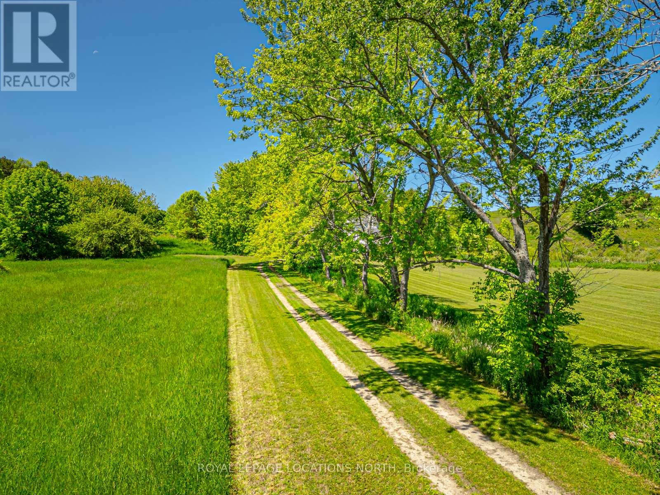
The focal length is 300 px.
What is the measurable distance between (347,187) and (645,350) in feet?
51.5

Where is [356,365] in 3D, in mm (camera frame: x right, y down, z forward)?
(904, 4064, 10234)

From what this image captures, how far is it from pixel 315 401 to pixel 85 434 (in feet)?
15.9

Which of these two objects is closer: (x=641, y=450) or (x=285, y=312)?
(x=641, y=450)

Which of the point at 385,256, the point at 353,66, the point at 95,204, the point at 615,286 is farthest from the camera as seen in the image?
the point at 95,204

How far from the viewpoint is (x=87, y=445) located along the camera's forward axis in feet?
18.2

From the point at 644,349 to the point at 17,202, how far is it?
54383mm

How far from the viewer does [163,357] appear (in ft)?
32.9

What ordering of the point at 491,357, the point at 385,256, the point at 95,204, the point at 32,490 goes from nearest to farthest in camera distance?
the point at 32,490, the point at 491,357, the point at 385,256, the point at 95,204

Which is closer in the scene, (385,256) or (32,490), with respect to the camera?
(32,490)

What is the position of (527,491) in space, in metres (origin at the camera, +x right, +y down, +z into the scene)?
(3.28, 4.06, 4.93)

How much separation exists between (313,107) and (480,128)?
7.41 metres

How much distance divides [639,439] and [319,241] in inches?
552

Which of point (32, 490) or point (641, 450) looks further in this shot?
point (641, 450)

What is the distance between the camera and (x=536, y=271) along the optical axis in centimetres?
837

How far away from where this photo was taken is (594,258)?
341 inches

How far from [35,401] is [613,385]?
14.0 meters

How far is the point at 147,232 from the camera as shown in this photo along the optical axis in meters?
41.0

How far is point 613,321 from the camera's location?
17406 mm

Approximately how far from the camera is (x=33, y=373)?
8.39m

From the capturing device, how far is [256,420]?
6.93m

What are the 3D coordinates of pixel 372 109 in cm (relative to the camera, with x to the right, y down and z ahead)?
(133, -429, 922)

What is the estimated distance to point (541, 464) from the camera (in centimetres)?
555
